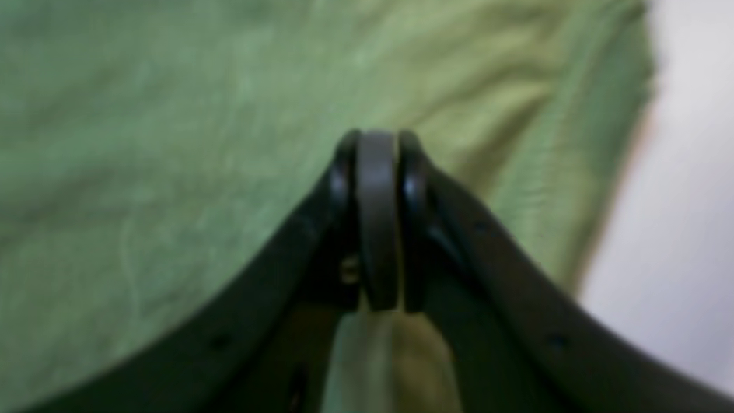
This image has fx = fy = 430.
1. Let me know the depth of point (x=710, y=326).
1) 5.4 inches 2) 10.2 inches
1
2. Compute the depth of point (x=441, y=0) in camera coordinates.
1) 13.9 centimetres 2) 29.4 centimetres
1
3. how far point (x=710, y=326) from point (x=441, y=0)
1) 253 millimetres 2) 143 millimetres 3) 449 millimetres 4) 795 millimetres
2
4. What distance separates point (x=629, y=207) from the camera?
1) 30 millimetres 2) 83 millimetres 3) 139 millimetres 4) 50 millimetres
3
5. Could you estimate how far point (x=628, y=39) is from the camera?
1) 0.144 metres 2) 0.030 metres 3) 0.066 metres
1
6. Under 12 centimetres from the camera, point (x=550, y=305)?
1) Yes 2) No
1
